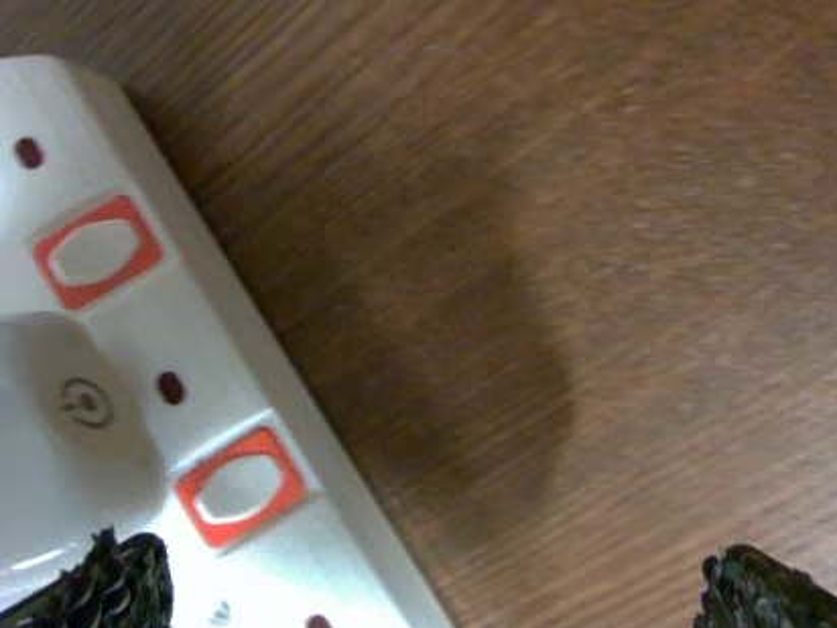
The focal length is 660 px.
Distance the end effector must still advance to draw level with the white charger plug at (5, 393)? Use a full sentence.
The along-axis distance from the fingertips to the white charger plug at (5, 393) works out to 0.020 m.
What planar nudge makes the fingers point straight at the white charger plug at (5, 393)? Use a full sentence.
Aiming the tool tip at the white charger plug at (5, 393) without moving forward requires 0.072 m to the left and 0.018 m up.
